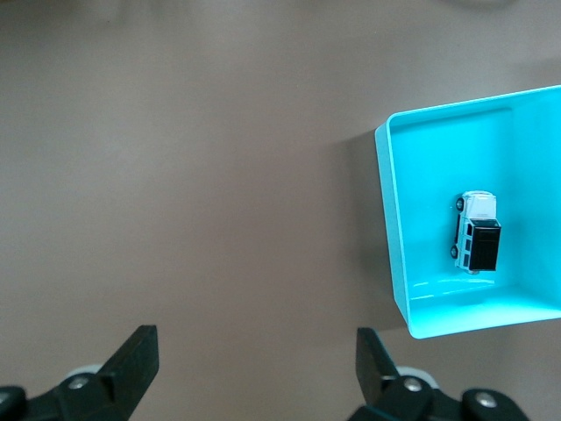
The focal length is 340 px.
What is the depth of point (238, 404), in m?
0.616
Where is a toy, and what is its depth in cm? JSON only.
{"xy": [474, 250], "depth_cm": 51.8}
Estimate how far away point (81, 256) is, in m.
0.575
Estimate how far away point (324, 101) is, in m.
0.533
